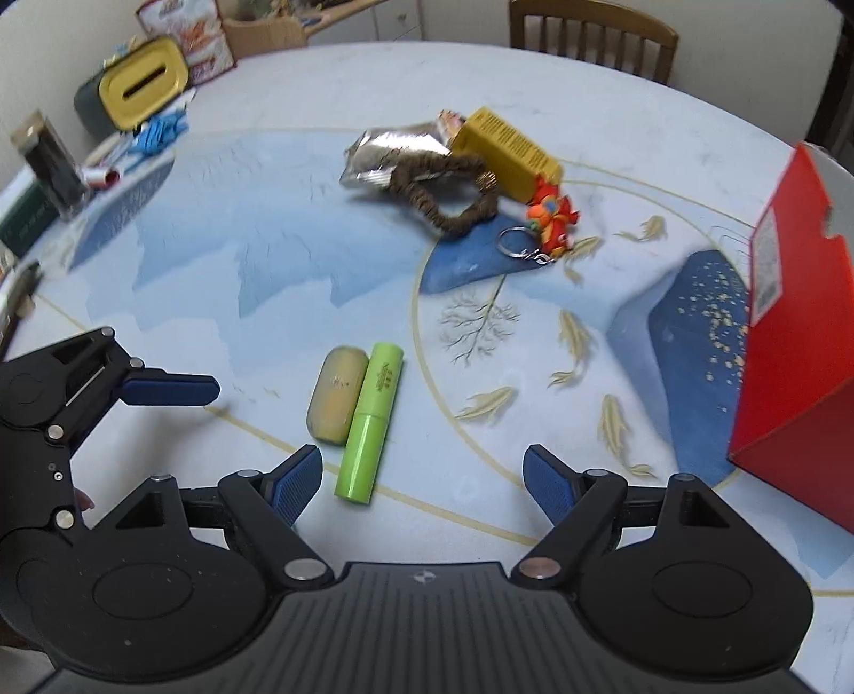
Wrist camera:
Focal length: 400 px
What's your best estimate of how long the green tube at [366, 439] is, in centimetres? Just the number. 8.1
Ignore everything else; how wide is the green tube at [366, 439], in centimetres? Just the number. 1.7
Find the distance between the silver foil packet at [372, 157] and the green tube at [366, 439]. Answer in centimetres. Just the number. 19.6
